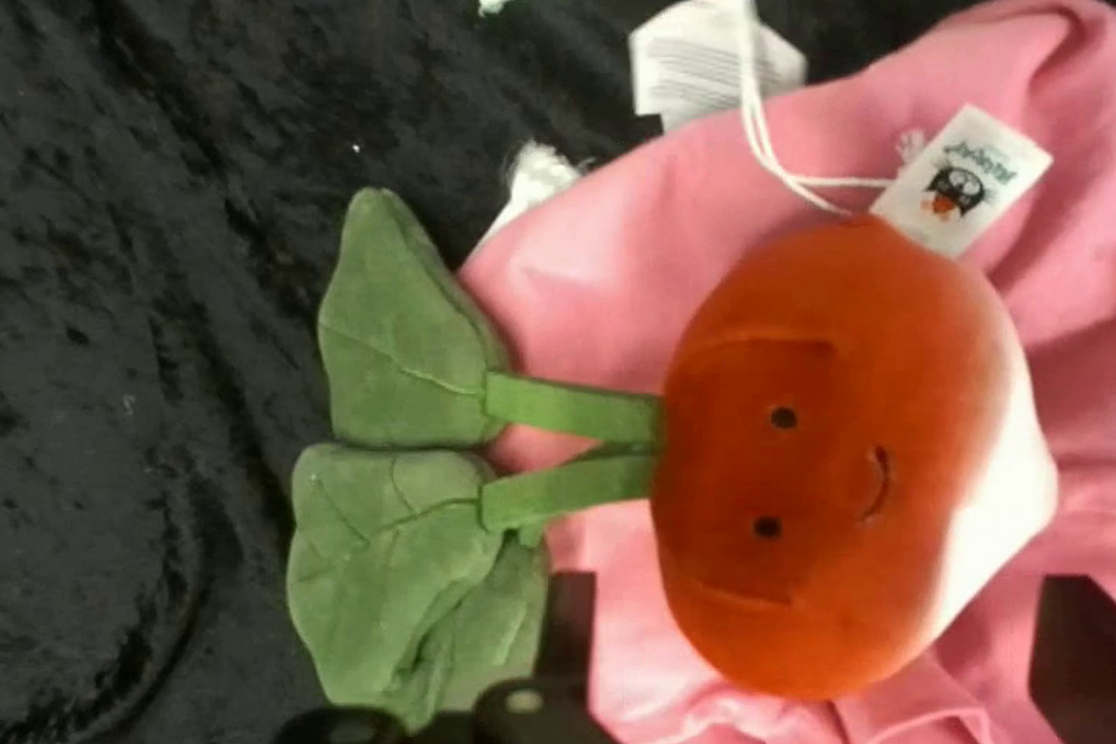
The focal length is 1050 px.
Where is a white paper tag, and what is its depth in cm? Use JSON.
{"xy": [962, 182], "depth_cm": 18.8}
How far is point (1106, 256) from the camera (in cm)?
19.7
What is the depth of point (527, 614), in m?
0.214
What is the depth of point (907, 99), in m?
0.187
